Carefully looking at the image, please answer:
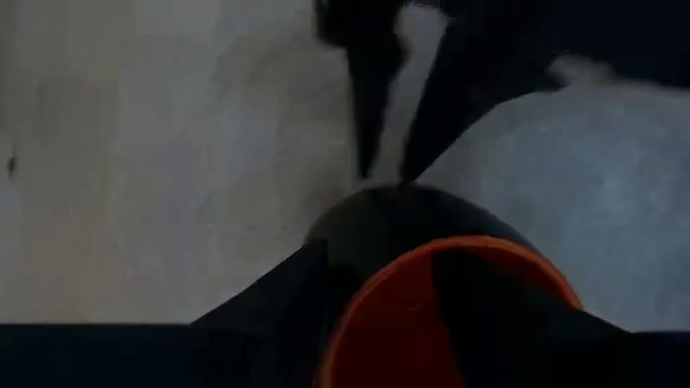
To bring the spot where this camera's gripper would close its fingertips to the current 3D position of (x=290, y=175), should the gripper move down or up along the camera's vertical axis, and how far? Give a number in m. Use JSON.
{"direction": "up", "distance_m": 0.031}

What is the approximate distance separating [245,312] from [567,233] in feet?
0.762

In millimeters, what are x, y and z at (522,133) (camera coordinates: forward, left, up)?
(221, -112, 40)

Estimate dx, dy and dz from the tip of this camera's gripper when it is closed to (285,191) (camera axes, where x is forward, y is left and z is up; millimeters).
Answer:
(97, 46, 21)

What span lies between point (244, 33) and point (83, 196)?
12.9cm

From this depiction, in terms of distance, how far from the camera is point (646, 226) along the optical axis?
0.233 metres

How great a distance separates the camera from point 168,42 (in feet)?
0.642

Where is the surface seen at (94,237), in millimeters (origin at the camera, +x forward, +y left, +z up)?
(195, 142, -24)

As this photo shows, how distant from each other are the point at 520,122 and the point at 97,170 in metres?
0.253

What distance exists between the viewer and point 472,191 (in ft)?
0.717

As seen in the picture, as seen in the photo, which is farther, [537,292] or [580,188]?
[580,188]

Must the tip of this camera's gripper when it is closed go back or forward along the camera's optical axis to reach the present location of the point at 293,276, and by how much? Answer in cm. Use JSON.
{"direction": "back", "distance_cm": 3.3}

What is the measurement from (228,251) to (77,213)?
3.37 inches

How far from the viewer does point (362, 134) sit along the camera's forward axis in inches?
5.93

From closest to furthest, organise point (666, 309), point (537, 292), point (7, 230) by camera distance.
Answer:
1. point (537, 292)
2. point (7, 230)
3. point (666, 309)

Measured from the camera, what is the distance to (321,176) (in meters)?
0.208

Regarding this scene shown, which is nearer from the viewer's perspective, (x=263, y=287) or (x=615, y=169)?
(x=263, y=287)

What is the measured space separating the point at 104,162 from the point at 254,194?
8.5 cm

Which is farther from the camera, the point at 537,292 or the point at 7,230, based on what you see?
the point at 7,230

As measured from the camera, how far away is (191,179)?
200 mm

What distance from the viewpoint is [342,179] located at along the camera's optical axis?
20.9cm

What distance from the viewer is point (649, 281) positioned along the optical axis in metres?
0.235

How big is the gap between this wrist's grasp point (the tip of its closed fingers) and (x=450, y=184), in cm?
12.3

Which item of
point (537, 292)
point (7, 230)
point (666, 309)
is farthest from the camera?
point (666, 309)

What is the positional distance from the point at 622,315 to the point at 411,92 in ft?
0.685

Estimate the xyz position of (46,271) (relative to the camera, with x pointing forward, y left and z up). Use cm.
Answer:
(19.3, 16.7, -4.2)

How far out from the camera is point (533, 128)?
0.221 metres
